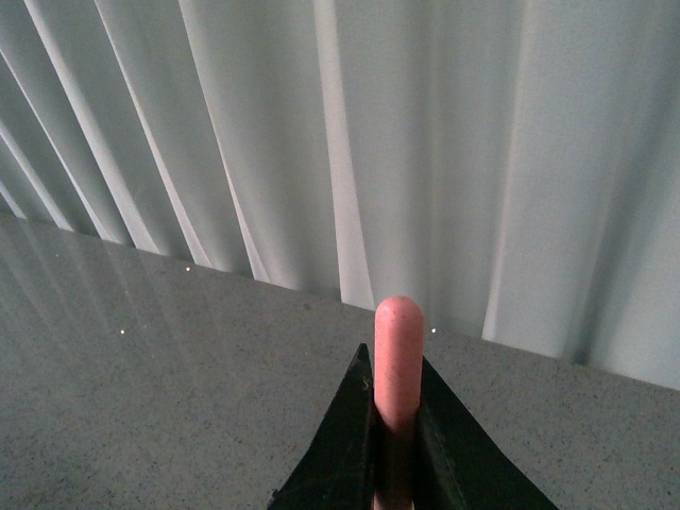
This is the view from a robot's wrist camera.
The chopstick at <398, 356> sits 7.6 centimeters from the camera.
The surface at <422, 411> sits 7.5 centimeters from the camera.
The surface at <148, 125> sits 56.1 centimeters from the camera.
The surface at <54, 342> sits 61.1 centimeters from the camera.
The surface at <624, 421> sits 39.3 centimeters from the camera.
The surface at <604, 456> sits 36.7 centimeters from the camera.
